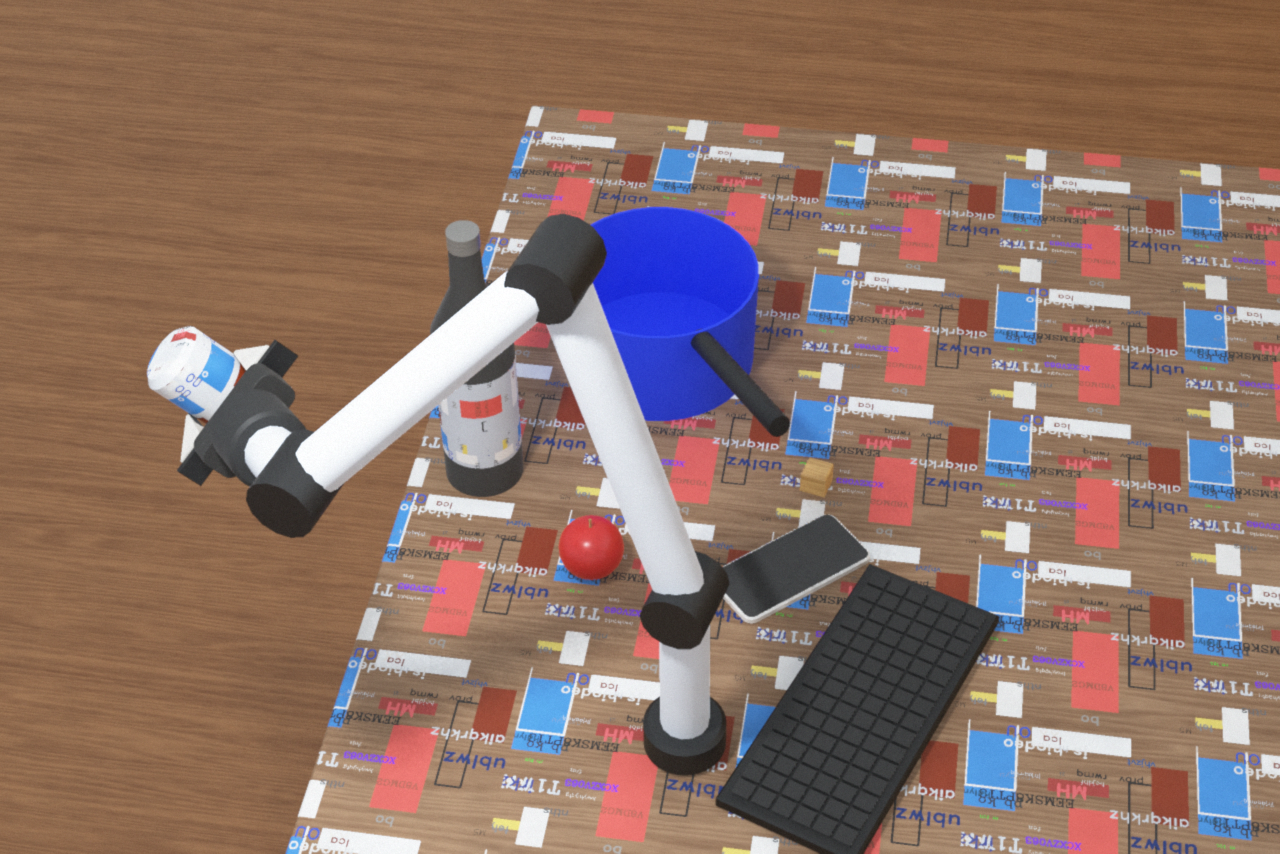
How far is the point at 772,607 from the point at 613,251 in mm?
460

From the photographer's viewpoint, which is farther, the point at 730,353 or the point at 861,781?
the point at 730,353

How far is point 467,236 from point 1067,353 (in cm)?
68.0

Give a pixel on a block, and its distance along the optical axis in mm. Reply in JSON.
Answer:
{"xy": [816, 477], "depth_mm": 2037}

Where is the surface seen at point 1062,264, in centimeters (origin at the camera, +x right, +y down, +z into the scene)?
(45.4, -17.5, 229.0)

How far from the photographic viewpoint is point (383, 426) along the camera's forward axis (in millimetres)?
1529

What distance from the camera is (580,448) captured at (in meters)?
2.104

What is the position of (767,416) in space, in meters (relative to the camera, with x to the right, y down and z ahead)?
(0.116, -0.010, 1.930)

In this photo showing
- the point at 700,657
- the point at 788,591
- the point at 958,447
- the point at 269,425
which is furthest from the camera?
the point at 958,447

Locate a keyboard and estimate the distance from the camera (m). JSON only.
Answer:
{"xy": [858, 714], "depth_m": 1.845}

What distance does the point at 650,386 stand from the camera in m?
2.094

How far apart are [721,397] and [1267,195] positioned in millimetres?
697

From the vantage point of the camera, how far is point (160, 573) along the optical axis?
3.027 metres

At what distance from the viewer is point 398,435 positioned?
154.1 cm

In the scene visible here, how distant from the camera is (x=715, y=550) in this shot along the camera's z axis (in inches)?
78.95

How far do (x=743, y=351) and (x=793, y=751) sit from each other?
469 millimetres

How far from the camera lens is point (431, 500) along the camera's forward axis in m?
2.056

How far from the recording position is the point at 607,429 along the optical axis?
5.175 ft

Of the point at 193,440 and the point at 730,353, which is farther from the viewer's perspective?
the point at 730,353
